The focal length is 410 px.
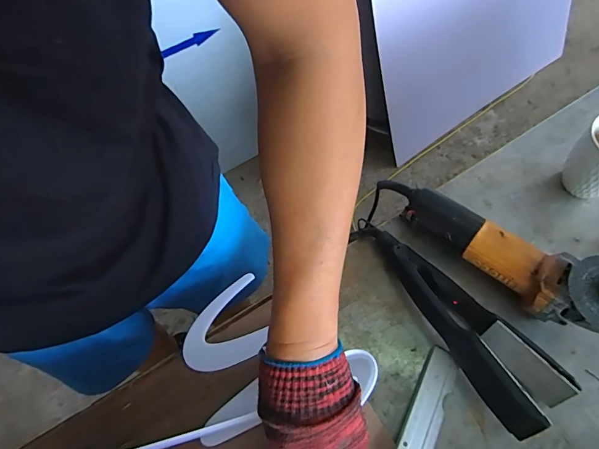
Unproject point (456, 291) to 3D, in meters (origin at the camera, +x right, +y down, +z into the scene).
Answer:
(0.190, 0.081, 0.489)

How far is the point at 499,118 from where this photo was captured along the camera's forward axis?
151.8 cm

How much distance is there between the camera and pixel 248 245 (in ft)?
2.200

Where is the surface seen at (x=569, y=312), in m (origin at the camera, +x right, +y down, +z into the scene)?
(0.301, 0.098, 0.448)

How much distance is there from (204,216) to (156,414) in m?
0.235

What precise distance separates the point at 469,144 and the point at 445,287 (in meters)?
1.181

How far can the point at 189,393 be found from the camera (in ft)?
1.541

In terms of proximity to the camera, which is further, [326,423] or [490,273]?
[490,273]

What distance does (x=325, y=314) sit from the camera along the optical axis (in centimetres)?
34.8

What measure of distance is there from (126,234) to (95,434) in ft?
0.742

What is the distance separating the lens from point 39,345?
50.2 centimetres

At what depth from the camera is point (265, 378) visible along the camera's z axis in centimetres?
35.7

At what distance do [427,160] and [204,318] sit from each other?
1210mm

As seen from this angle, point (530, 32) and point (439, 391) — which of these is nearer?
point (439, 391)

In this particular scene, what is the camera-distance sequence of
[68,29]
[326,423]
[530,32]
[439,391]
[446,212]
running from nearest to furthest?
[68,29] → [326,423] → [439,391] → [446,212] → [530,32]

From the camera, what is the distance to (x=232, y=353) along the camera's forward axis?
48.8 cm

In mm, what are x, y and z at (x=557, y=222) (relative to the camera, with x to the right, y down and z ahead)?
(356, -3, 554)

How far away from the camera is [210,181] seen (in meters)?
0.537

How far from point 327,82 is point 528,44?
1712mm

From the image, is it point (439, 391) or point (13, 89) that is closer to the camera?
point (13, 89)

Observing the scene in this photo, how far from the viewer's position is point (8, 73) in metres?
0.201

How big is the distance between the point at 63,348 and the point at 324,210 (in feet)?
1.371

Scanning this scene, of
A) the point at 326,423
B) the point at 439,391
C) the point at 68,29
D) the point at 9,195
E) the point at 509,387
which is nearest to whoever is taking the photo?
the point at 68,29
